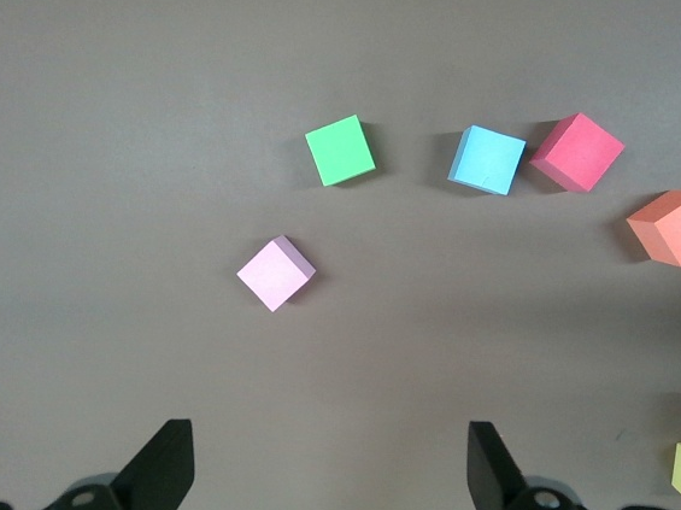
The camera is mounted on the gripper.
Q: If the gripper moves 0.14m in the direction it points, is it still short of the blue block at pixel (x=488, y=154), or not? Answer yes or no.
A: yes
Q: From the jaws, how far left or right is the blue block at pixel (x=488, y=154)?
A: 0.149m right, approximately.
Q: Would moving the gripper 0.7m in its pointing direction leave it still before the green block at pixel (x=338, y=145)? Answer yes or no.
A: no
